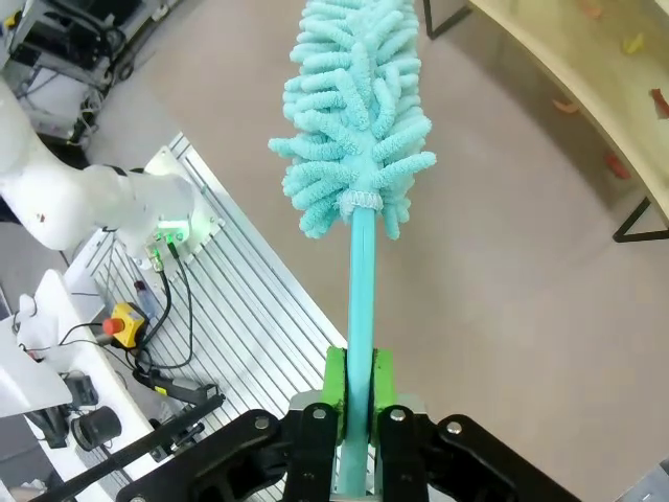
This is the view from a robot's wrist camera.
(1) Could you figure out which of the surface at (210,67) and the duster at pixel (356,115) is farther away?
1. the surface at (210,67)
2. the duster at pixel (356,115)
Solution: 1
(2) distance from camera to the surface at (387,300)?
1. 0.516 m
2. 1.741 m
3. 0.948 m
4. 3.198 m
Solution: 1
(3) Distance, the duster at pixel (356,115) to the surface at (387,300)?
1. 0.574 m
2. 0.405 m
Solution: 2
